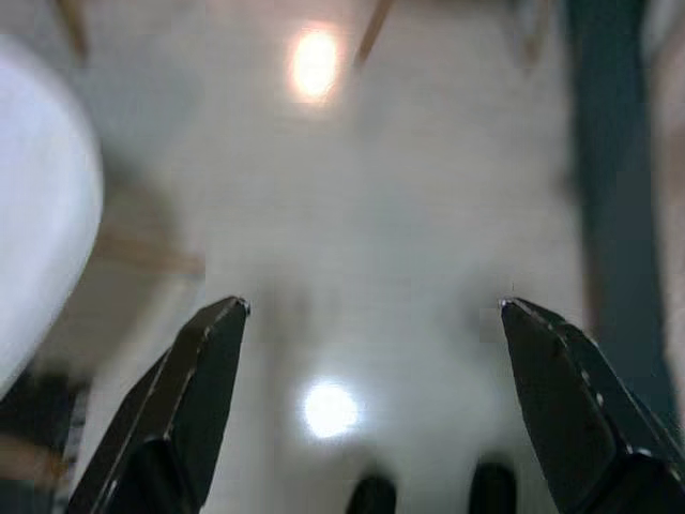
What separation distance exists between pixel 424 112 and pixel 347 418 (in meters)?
0.571

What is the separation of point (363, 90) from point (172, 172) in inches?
15.52

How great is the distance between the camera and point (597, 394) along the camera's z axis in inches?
2.87

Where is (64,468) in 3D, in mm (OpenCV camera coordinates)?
(-433, 327, 664)

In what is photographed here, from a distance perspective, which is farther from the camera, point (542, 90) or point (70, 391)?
point (542, 90)

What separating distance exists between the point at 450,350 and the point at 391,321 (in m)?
0.119

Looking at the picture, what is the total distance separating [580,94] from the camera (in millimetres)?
869

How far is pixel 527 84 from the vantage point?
0.852 m

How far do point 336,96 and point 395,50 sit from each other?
0.154 metres

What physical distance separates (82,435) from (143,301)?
236mm

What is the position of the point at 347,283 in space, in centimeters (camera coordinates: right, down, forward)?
(0.2, 5.1, 81.3)

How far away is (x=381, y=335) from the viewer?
30.96 inches

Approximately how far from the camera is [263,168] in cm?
81.1

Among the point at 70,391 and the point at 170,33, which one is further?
the point at 170,33

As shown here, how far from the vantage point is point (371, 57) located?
2.814 feet

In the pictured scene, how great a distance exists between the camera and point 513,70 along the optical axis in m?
0.858

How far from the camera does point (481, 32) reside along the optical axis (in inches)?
34.58

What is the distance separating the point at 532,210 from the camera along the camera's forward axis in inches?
31.62

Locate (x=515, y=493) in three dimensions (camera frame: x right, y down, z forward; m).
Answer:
(0.271, 0.381, 0.694)

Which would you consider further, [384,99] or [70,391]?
[384,99]

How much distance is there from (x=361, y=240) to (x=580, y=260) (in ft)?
1.338
